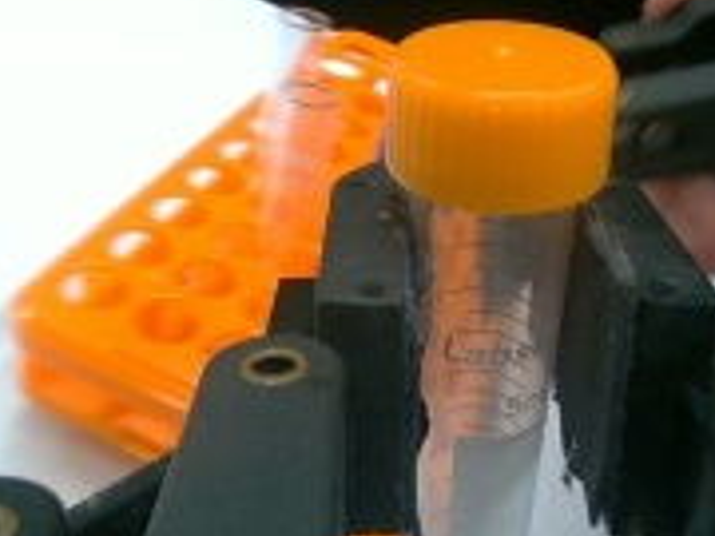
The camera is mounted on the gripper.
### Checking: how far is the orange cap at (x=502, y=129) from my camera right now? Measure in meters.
The camera is 0.082 meters from the orange cap at (x=502, y=129).

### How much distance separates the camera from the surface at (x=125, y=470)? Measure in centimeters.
Looks like 25.9 centimeters.

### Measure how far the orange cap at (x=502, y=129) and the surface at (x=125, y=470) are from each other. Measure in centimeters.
About 20.8 centimeters apart.

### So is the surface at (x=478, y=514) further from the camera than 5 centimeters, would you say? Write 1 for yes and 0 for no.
1

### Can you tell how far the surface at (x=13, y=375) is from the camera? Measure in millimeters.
I'd say 277 millimeters.

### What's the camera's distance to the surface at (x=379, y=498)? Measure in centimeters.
Approximately 8.3 centimeters.

